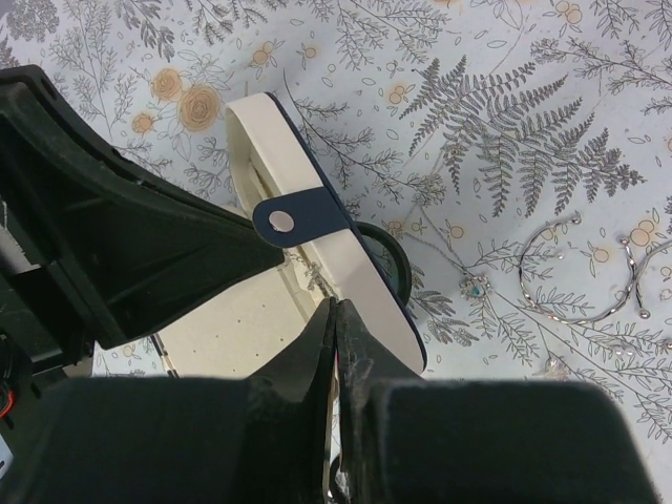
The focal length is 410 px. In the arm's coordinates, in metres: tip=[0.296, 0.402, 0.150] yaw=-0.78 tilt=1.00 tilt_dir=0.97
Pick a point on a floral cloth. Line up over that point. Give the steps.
Floral cloth: at (465, 123)
Where the gripper would land: (394, 304)
Offset right in the picture ~ 0.052 m
Offset up in the picture ~ 0.123 m
Picture right, in the arm's axes = (cos(yaw), sin(yaw)) = (cos(-0.78), sin(-0.78)) = (0.711, -0.703)
Picture up, in the arm's axes = (-sin(yaw), cos(yaw)) = (0.703, 0.711)
Move = offset right * picture right + offset up * picture up = 0.052 * (0.711, -0.703) + 0.123 * (0.703, 0.711) = (0.123, 0.051) m
Goal = tip + move = (0.296, 0.402) + (0.123, 0.051) = (0.419, 0.453) m
Distance to move = sqrt(0.123**2 + 0.051**2) = 0.133 m
Lined up before the move (within 0.02 m)? 0.133 >= 0.02, so no
